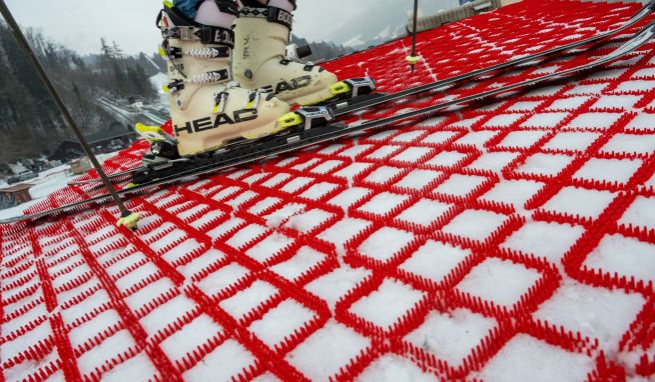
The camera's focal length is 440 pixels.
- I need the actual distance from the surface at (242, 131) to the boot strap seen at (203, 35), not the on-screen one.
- 26.7 cm.
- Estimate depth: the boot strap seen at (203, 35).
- 116.1 cm.
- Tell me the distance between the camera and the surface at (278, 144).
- 119.2 cm.
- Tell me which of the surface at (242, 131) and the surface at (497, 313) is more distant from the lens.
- The surface at (242, 131).
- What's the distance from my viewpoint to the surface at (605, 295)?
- 53.1 cm.
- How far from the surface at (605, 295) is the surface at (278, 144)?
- 84.7 cm.
